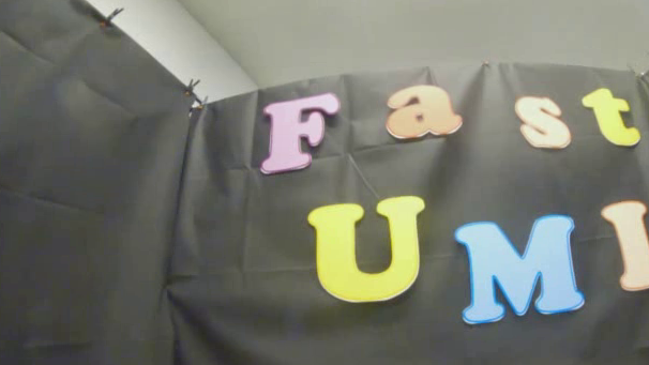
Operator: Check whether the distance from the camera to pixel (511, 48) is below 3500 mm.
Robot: yep
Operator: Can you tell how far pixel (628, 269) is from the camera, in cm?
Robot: 70.2 cm.
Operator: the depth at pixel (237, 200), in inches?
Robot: Its depth is about 47.5 in.
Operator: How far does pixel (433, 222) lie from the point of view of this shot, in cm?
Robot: 96.8 cm.
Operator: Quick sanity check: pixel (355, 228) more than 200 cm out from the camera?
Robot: nope
